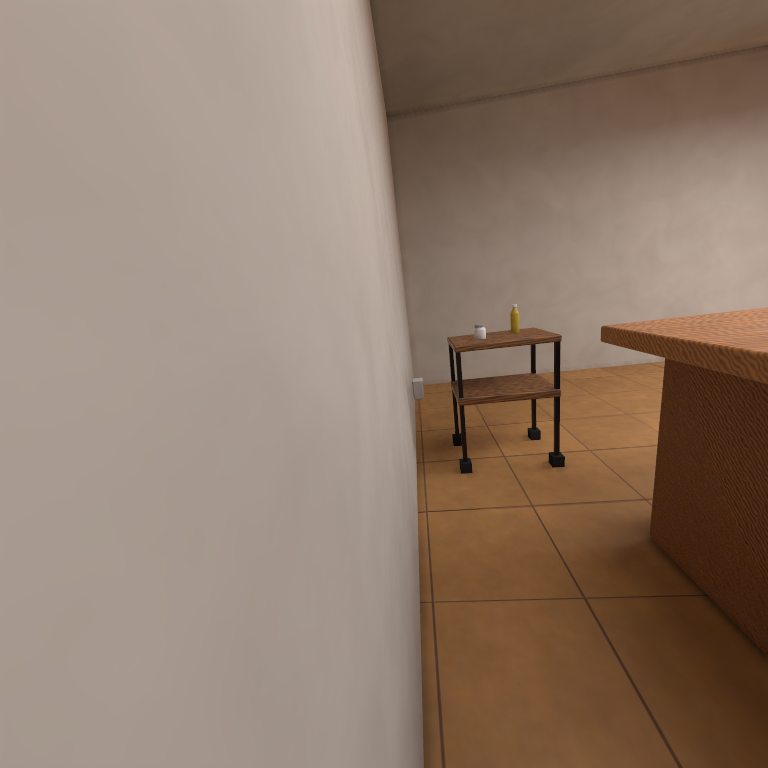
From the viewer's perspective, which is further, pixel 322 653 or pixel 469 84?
pixel 469 84

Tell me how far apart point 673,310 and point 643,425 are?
227.7cm

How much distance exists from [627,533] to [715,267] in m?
3.909

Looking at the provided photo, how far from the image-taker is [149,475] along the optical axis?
106mm

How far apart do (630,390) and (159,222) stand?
3.918m

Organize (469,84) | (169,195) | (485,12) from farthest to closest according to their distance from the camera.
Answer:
(469,84) → (485,12) → (169,195)

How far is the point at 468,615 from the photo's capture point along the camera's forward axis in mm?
1205

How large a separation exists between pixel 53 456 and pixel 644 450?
2.720 metres

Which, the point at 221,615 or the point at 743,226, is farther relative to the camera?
the point at 743,226

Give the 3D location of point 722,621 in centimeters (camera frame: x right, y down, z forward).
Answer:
(109.7, 76.9, 107.9)

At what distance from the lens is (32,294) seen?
0.078 metres

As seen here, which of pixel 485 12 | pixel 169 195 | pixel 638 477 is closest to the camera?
pixel 169 195

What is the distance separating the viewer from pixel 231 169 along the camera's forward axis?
0.577ft

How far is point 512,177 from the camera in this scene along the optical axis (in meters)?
3.615

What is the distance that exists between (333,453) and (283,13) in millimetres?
394

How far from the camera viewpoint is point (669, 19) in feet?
8.741

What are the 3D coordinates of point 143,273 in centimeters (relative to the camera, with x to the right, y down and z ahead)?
(-8.0, -3.7, 11.1)

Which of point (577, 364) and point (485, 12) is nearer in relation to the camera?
point (485, 12)

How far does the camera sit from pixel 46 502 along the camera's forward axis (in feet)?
0.252

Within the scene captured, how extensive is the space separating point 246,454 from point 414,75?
394.0 cm

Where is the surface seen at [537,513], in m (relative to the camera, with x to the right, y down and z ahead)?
(0.775, 0.654, 1.682)

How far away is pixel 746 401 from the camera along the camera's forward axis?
94.9 cm

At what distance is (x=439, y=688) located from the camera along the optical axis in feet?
3.266
